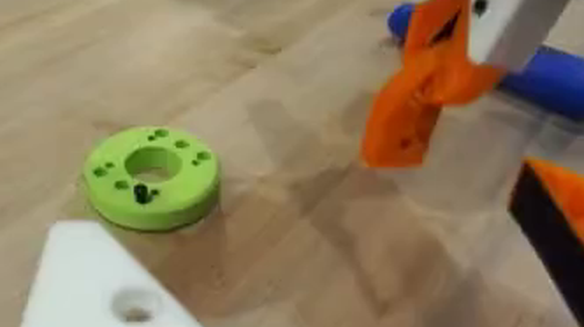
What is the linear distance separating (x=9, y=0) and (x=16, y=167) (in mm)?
270

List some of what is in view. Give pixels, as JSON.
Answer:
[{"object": "bright green ring-shaped disc", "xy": [152, 174]}]

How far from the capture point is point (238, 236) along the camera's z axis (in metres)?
0.40

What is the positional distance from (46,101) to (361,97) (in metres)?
0.26

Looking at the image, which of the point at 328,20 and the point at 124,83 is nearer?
the point at 124,83

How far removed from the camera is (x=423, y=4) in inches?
15.31

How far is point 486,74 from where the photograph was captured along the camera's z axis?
363 mm

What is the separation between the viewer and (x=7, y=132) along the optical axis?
45.2cm

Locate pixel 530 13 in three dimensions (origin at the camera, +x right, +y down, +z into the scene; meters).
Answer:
(0.120, -0.077, 0.341)

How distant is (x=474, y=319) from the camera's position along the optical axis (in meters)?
0.38

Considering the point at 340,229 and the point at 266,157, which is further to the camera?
the point at 266,157

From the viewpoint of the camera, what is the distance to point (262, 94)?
0.54 meters

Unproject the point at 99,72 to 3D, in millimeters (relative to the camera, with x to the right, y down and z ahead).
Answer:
(-165, -78, 532)

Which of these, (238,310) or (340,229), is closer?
(238,310)

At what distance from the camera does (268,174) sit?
0.45 meters

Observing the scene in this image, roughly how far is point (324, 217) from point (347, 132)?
10.1 centimetres

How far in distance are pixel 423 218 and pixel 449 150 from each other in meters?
0.09

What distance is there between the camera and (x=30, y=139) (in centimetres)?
45.0
